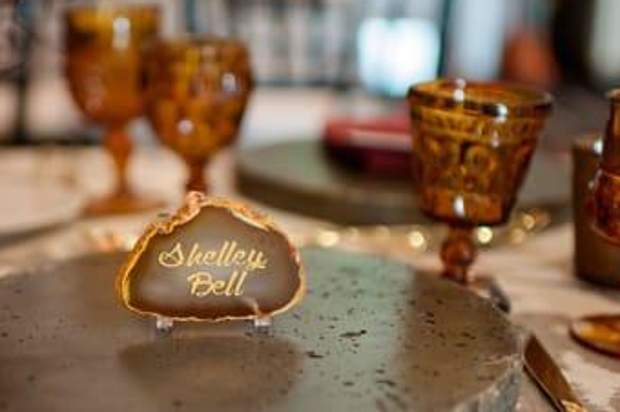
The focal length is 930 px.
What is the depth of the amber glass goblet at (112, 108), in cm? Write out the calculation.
Opposite edges: (111, 3), (108, 214)
True span ≈ 26.4 cm
Span in pixels = √((111 − 108)² + (214 − 3)²) = 211 px
Distance from the camera = focal length × true span ÷ span in pixels = 930 × 26.4 ÷ 211 = 116.4 cm
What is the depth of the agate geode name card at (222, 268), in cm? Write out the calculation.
Opposite edges: (118, 275), (305, 275)
True span ≈ 13.6 cm
Span in pixels = 305 − 118 = 187 px
Distance from the camera = focal length × true span ÷ span in pixels = 930 × 13.6 ÷ 187 = 67.6 cm
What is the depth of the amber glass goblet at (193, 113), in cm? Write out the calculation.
Opposite edges: (199, 36), (199, 191)
True span ≈ 17.1 cm
Span in pixels = 191 − 36 = 155 px
Distance from the camera = focal length × true span ÷ span in pixels = 930 × 17.1 ÷ 155 = 102.6 cm
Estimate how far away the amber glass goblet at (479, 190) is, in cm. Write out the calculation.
Opposite edges: (466, 79), (466, 284)
True span ≈ 18.1 cm
Span in pixels = 284 − 79 = 205 px
Distance from the camera = focal length × true span ÷ span in pixels = 930 × 18.1 ÷ 205 = 82.1 cm
